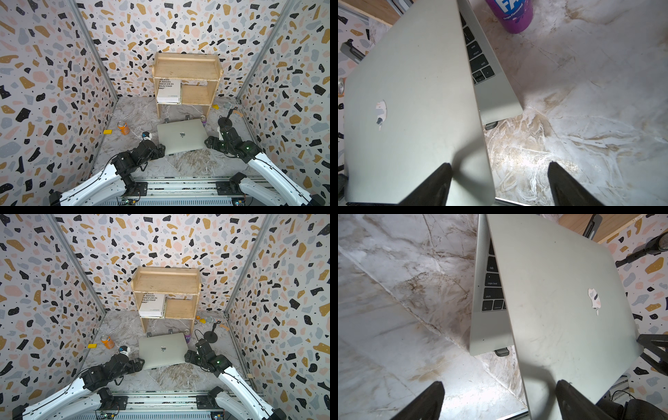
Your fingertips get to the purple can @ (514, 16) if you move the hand 20mm to the right, 122mm up and 171mm forward.
